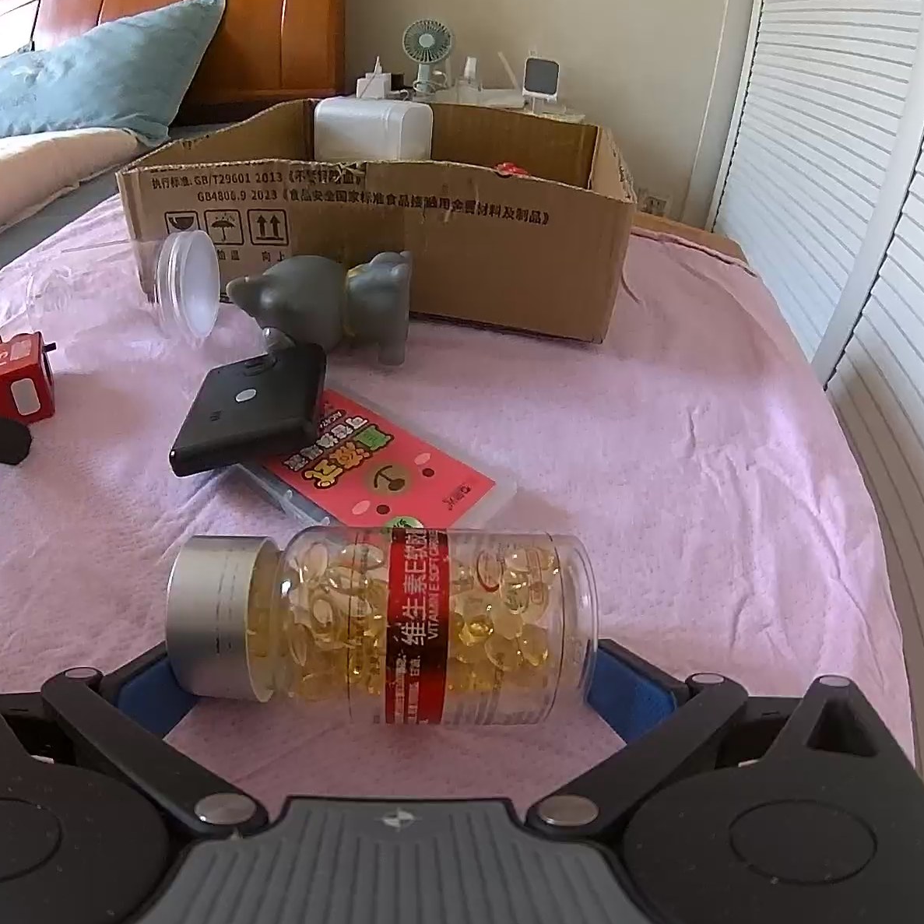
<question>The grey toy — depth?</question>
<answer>0.214 m</answer>
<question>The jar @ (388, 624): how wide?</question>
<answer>0.040 m</answer>
